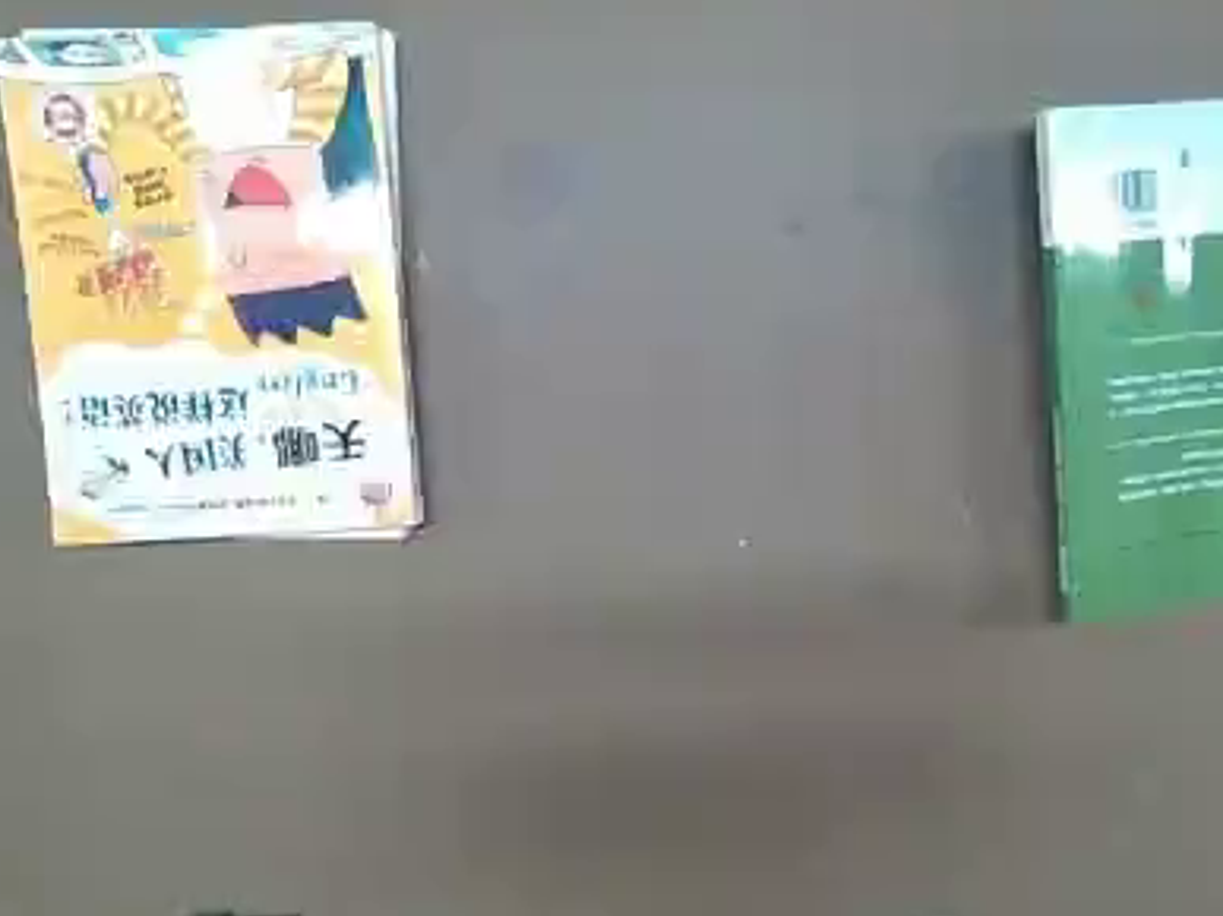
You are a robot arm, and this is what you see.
<question>In the wrist camera image, does the orange book at 213,276 need to be moved right or left to be at the green book at 1218,355?</question>
<answer>Right</answer>
<question>Given a 80 mm finger opening, is the orange book at 213,276 narrow enough? Answer yes or no.</question>
<answer>No</answer>
